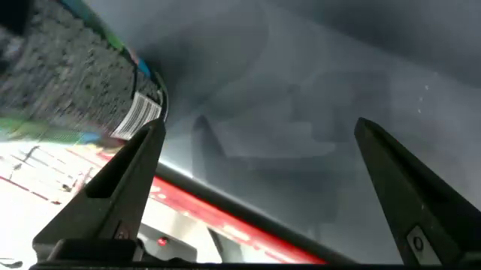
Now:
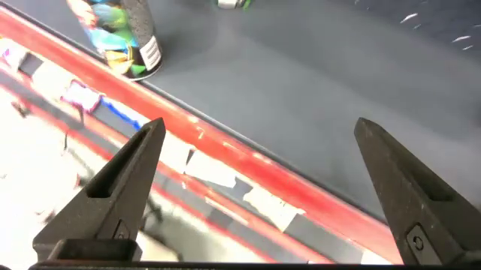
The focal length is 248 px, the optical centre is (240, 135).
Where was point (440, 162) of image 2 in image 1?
out of view
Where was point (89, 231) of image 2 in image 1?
on the gripper
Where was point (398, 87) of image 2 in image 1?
out of view
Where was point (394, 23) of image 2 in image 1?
out of view
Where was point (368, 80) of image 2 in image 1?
out of view
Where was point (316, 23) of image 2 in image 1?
out of view
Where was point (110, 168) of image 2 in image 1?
on the gripper
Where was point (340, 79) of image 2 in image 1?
[433, 58]
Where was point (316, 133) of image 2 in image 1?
hidden
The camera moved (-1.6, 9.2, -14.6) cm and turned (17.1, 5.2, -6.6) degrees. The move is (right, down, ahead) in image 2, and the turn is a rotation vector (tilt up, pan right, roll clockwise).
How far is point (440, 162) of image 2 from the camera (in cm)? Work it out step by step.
In image 1: out of view, so can't triangulate
Depth ≈ 28.9 cm
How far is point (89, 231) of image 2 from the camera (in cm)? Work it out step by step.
In image 1: it moves with the camera, so can't triangulate
Depth ≈ 6.7 cm
